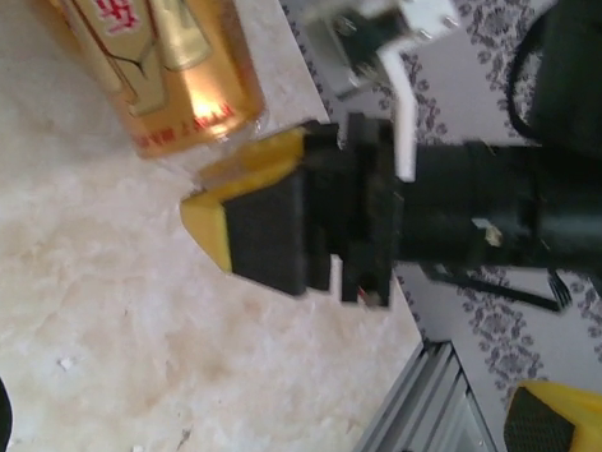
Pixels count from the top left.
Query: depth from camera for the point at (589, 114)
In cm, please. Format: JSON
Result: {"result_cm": 18.5}
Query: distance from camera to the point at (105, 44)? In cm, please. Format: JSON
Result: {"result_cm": 18.9}
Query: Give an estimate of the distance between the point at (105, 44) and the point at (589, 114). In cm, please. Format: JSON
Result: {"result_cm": 18.1}
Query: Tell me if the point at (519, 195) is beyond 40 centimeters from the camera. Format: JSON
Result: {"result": false}
